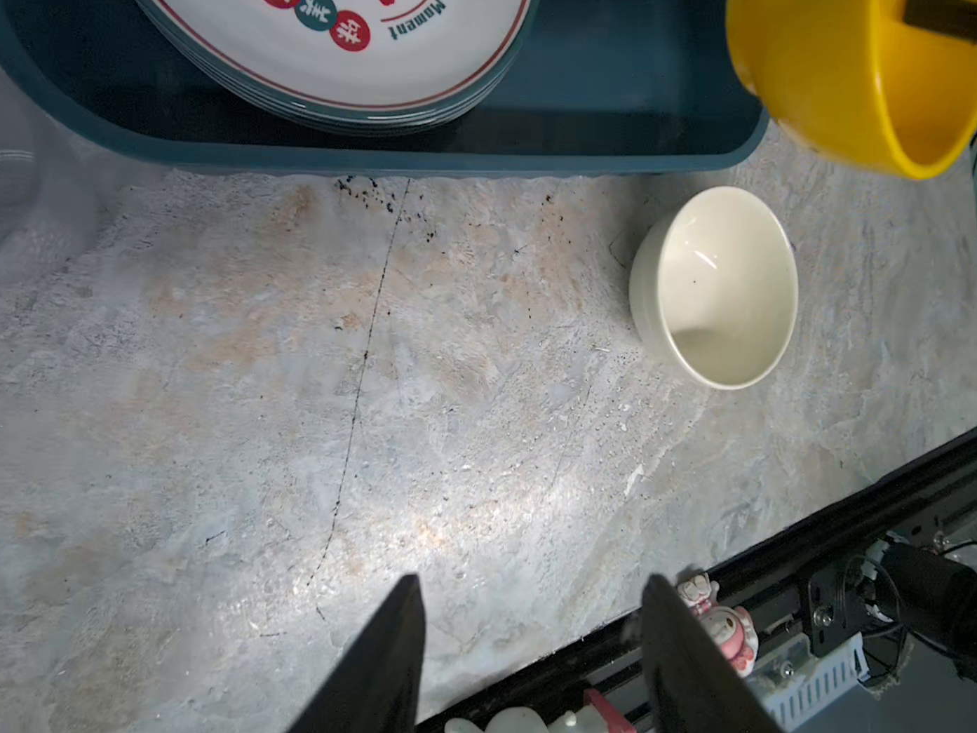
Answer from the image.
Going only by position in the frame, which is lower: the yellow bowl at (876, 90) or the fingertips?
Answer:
The fingertips
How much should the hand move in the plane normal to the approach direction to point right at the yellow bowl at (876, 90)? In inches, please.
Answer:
Right by 3.8 in / up by 3.3 in
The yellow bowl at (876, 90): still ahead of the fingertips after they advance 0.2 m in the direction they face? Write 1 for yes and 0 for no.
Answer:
0
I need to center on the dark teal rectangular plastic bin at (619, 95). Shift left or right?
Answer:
Right
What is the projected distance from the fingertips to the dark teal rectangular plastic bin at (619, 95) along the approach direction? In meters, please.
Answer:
~0.291 m
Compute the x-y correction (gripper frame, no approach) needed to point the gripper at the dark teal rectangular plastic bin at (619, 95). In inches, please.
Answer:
Right by 2.5 in / up by 2.9 in
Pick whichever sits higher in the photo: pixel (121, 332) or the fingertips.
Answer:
Pixel (121, 332)
